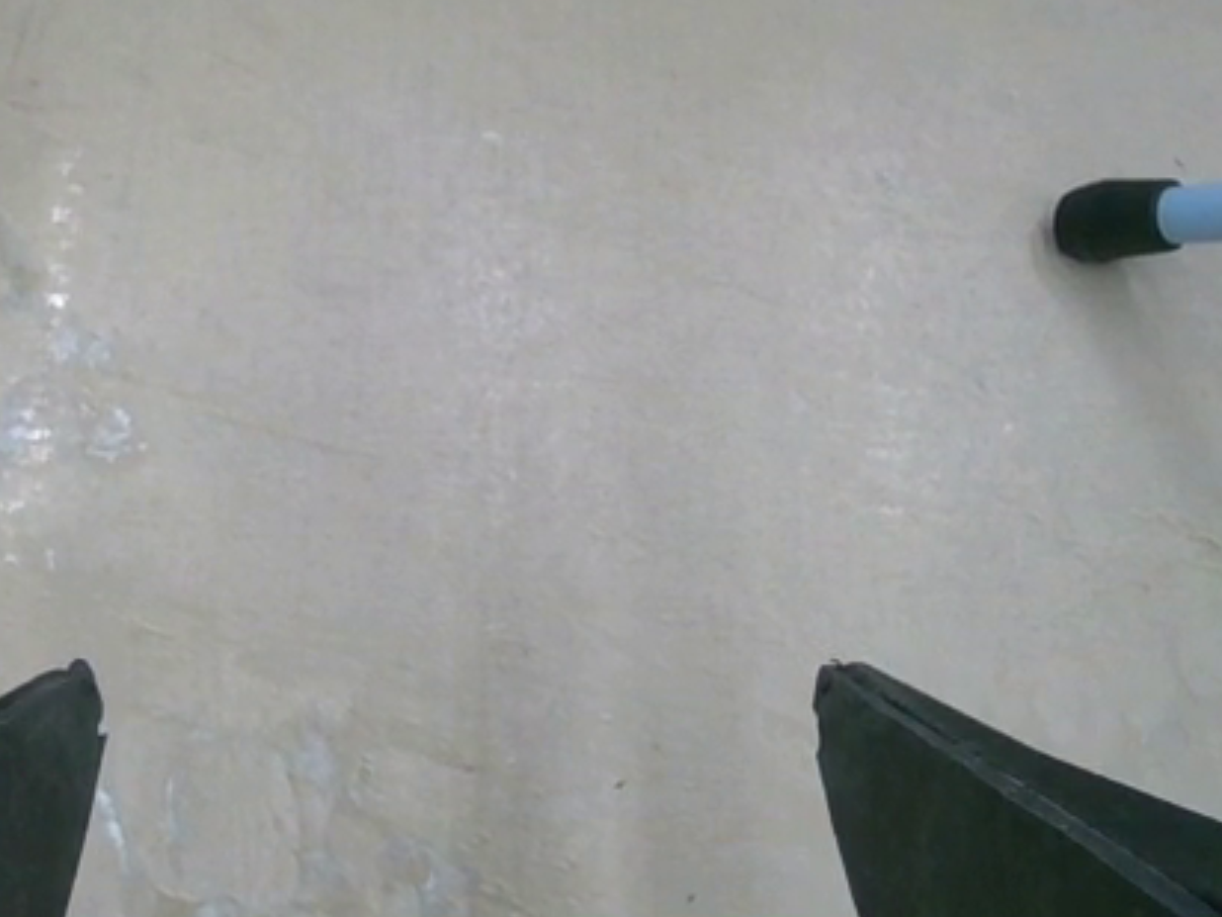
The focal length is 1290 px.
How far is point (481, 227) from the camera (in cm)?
31.8
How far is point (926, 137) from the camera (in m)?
0.329
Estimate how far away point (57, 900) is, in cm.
12.6
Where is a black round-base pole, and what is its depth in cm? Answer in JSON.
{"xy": [1104, 227], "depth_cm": 30.3}
